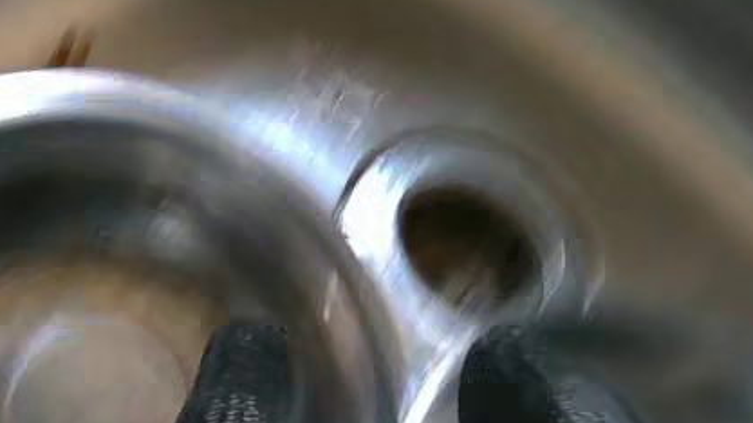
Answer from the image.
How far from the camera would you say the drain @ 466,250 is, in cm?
28.4 centimetres

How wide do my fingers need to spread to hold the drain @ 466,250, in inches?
2.1 inches

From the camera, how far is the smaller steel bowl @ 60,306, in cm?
22.7 centimetres

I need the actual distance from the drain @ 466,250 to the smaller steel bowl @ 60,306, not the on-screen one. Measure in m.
0.150 metres

